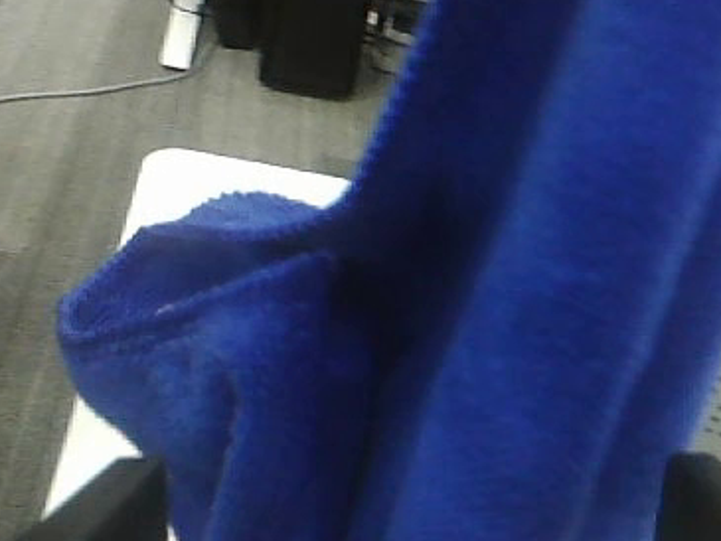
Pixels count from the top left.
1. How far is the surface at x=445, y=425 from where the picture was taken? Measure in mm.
The surface at x=445, y=425 appears at a camera distance of 112 millimeters.
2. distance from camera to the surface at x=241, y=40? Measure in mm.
The distance from the camera to the surface at x=241, y=40 is 2392 millimeters.
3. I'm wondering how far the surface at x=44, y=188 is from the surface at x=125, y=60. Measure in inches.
From the surface at x=125, y=60 to the surface at x=44, y=188 it is 20.5 inches.
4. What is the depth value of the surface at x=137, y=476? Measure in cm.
In this image, the depth of the surface at x=137, y=476 is roughly 10.9 centimeters.
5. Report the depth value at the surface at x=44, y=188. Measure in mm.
The camera sees the surface at x=44, y=188 at a depth of 1818 millimeters.
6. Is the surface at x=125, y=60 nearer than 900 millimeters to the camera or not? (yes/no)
no
